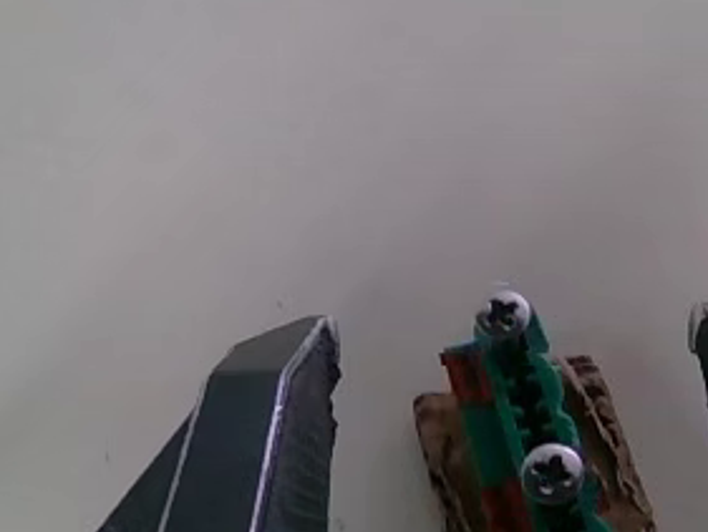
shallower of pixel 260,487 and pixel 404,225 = pixel 260,487
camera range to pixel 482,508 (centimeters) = 11.0
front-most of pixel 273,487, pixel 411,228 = pixel 273,487
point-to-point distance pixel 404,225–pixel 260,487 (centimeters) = 7.7
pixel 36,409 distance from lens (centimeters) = 13.1
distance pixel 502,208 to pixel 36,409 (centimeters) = 6.9
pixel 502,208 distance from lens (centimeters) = 14.1
